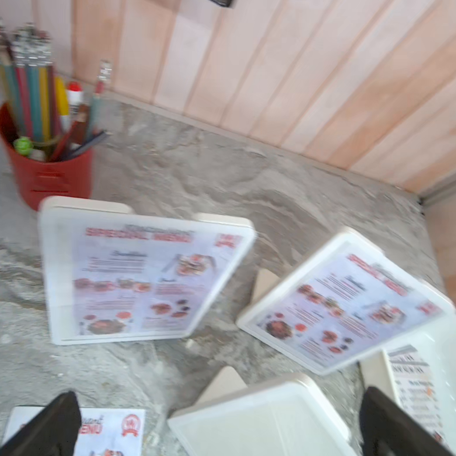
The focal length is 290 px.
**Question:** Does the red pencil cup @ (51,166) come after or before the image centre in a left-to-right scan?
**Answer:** Before

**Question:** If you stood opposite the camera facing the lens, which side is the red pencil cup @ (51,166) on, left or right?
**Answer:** Right

